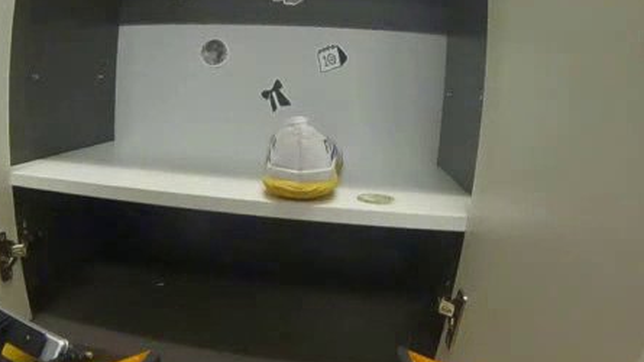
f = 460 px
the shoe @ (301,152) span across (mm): 67
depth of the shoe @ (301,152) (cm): 40.0
